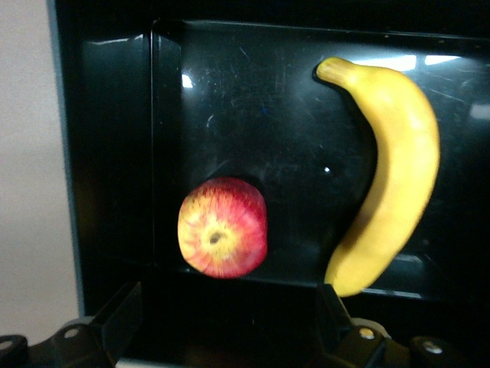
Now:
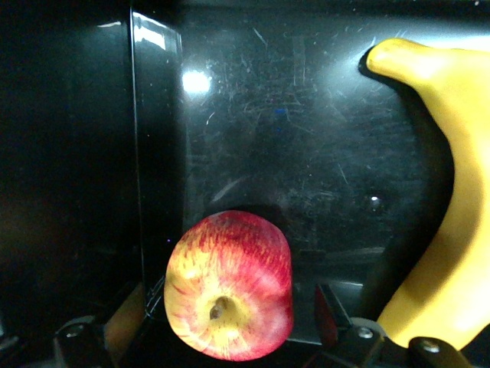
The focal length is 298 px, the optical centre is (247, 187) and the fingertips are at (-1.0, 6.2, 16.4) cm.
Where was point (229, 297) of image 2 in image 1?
[223, 230]
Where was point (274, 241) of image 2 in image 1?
[254, 194]
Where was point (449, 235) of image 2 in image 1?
[373, 192]
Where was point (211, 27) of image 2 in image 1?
[209, 45]
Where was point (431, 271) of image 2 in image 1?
[363, 218]
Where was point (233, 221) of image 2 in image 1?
[225, 181]
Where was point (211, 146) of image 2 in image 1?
[208, 130]
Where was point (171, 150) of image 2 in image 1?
[178, 134]
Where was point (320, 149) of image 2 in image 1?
[287, 133]
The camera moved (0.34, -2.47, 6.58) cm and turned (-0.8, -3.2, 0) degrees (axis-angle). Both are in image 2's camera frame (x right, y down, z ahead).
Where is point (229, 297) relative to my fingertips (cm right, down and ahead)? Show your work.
Same point in image 1: (223, 230)
Lens distortion: small
Without the rotation = (223, 230) rotated by (0.8, 3.2, 0) degrees = (240, 226)
Shift in y = 226 − 297 = -71 px
Pixels from centre = 226 − 187 = 39 px
Depth = (focal length × move down − pixels from centre × move ahead) ÷ shift = (298 × (-2.47) − 39 × 6.58) ÷ (-71) = (-736.06 − 256.62) ÷ (-71) = -992.68 ÷ (-71) = 14.0 cm
Right of the camera = (x − centre x) × depth ÷ focal length = (229 − 247) × 14.0 ÷ 298 = -0.8 cm
Down from the camera = (y − centre y) × depth ÷ focal length = (297 − 187) × 14.0 ÷ 298 = 5.2 cm
From the fingertips = (right, down, depth) − fingertips = (-0.8, 5.2, 14.0) − (-1.0, 6.2, 16.4) = (0.2, -1.0, -2.4) cm
Between the fingers? maybe
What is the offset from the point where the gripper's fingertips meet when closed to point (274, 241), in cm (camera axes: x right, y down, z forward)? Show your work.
Same point in image 1: (254, 194)
Lens distortion: small
Without the rotation = (254, 194) rotated by (0.8, 3.2, 0) degrees = (271, 190)
Shift in y = 190 − 241 = -51 px
Pixels from centre = 190 − 187 = 3 px
Depth = (focal length × move down − pixels from centre × move ahead) ÷ shift = (298 × (-2.47) − 3 × 6.58) ÷ (-51) = (-736.06 − 19.74) ÷ (-51) = -755.8 ÷ (-51) = 14.8 cm
Right of the camera = (x − centre x) × depth ÷ focal length = (274 − 247) × 14.8 ÷ 298 = 1.3 cm
Down from the camera = (y − centre y) × depth ÷ focal length = (241 − 187) × 14.8 ÷ 298 = 2.7 cm
From the fingertips = (right, down, depth) − fingertips = (1.3, 2.7, 14.8) − (-1.0, 6.2, 16.4) = (2.3, -3.5, -1.6) cm
Between the fingers? no
